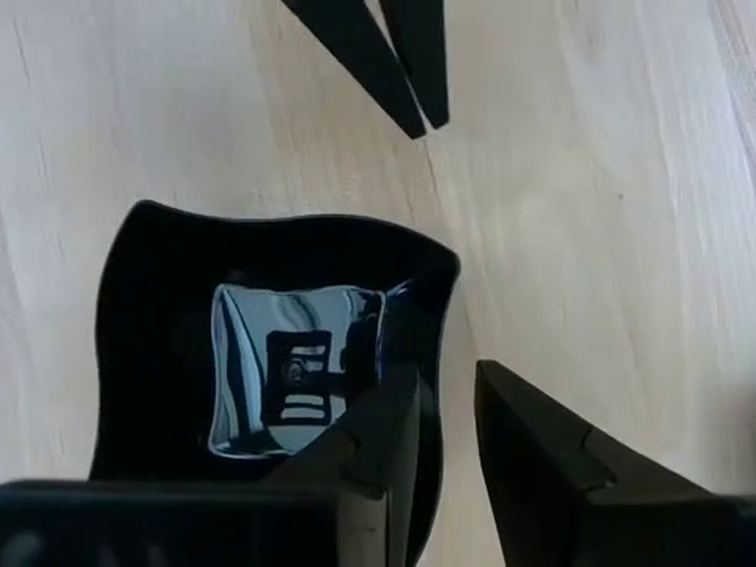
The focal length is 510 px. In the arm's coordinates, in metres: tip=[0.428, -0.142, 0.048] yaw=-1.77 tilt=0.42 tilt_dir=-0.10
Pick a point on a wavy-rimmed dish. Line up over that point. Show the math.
Wavy-rimmed dish: pixel (296, 355)
Where the gripper would land: (432, 363)
Gap right in the image ≈ -0.040 m
Gap up in the image ≈ 0.003 m
Image right, in the arm's axes = (cos(yaw), sin(yaw)) = (cos(-1.77), sin(-1.77)) = (-0.198, -0.980)
Image up, in the arm's axes = (-sin(yaw), cos(yaw)) = (0.980, -0.198)
Move = gap right × image right + gap up × image up = -0.040 × (-0.198, -0.980) + 0.003 × (0.980, -0.198) = (0.011, 0.039) m
New position = tip + move = (0.428, -0.142) + (0.011, 0.039) = (0.439, -0.103) m
Length of the move = √(0.011² + 0.039²) = 0.041 m
Already lined up (within 0.02 m)? 0.041 ≥ 0.02, so no
